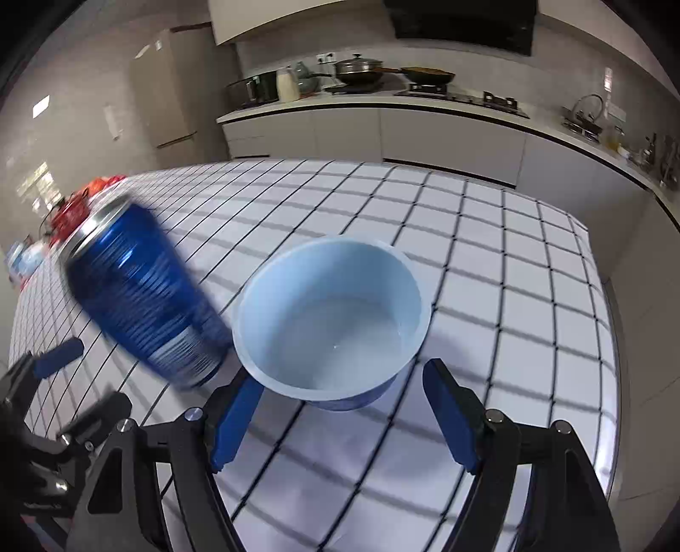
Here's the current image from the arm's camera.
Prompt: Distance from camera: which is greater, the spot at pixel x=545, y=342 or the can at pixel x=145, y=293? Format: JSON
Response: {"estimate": "spot at pixel x=545, y=342"}

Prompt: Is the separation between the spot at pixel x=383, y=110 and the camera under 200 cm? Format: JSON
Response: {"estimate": true}

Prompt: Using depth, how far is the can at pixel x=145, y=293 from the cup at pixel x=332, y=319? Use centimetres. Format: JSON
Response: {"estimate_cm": 9.0}

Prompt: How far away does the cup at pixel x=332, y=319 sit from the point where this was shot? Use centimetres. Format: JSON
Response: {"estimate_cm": 13.0}

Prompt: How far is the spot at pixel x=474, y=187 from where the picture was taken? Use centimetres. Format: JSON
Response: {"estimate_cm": 25.3}

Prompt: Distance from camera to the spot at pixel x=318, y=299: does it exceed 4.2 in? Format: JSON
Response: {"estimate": true}

